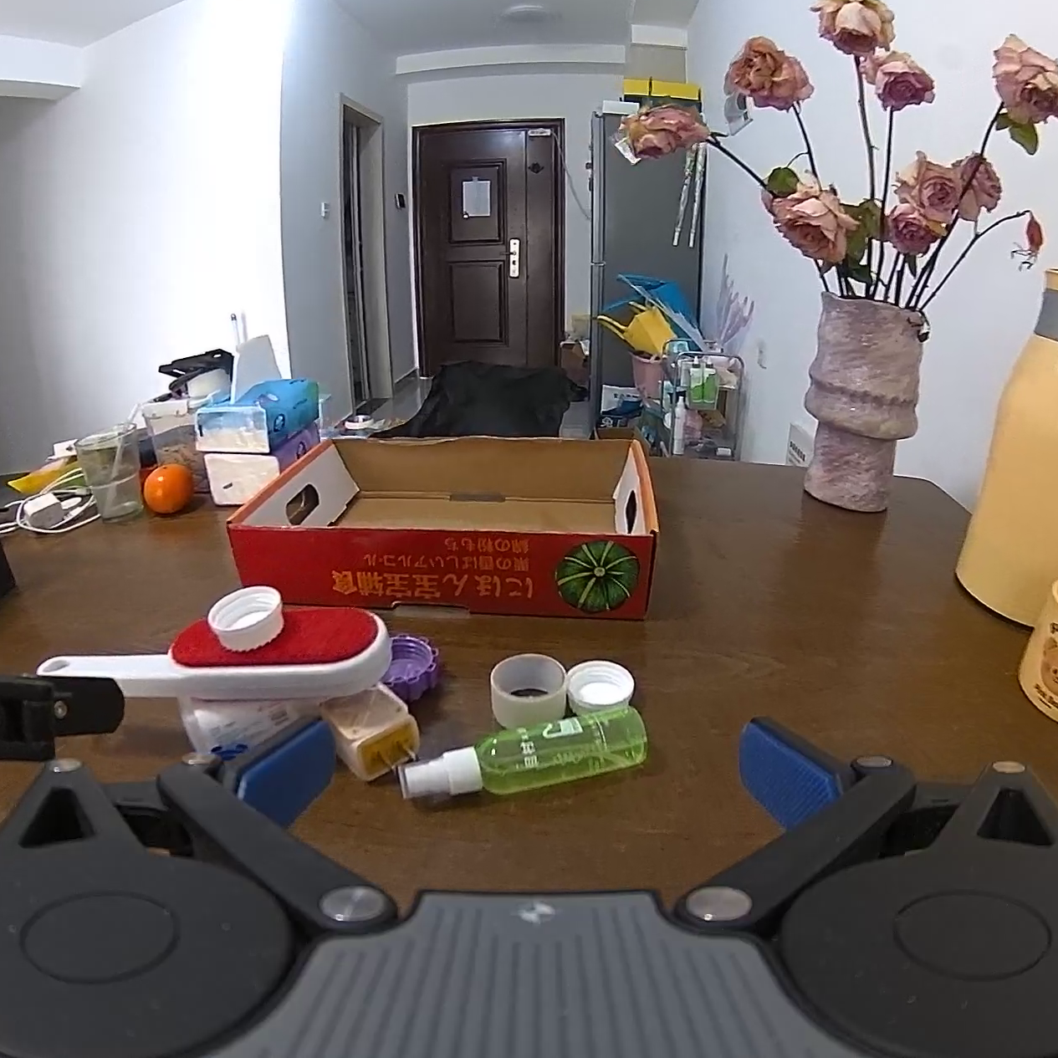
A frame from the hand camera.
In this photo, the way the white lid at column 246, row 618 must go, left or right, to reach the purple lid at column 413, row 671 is right.
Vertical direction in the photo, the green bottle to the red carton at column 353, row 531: up.
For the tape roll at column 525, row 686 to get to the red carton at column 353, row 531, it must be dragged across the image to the left.
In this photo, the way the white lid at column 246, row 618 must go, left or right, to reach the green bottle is right.
